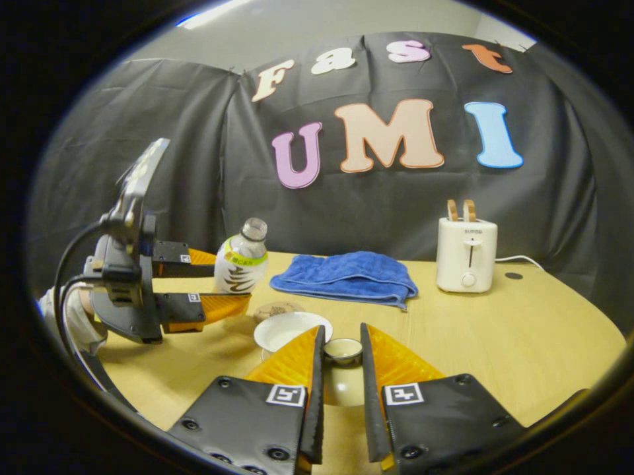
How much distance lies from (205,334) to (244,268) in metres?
0.192

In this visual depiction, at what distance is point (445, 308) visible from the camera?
0.320 metres

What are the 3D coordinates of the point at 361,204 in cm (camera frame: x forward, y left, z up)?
(75.5, -16.0, 13.6)

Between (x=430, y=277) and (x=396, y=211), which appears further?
(x=396, y=211)

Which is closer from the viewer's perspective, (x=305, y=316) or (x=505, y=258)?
(x=305, y=316)

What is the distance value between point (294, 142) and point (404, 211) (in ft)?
1.929

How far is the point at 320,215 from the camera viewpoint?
0.853 m

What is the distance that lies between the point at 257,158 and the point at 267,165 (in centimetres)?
9.0

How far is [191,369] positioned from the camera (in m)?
0.197

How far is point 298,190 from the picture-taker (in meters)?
0.895

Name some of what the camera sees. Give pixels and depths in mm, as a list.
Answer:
- lid (342, 350): 112 mm

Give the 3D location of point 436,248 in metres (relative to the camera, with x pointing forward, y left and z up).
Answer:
(0.629, -0.395, -0.040)

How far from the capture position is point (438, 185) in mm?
592

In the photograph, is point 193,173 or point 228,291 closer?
point 228,291

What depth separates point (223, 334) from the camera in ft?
0.981

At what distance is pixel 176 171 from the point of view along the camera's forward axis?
2.914 feet

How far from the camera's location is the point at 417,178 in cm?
62.7

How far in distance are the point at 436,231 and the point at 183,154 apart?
49.22 inches
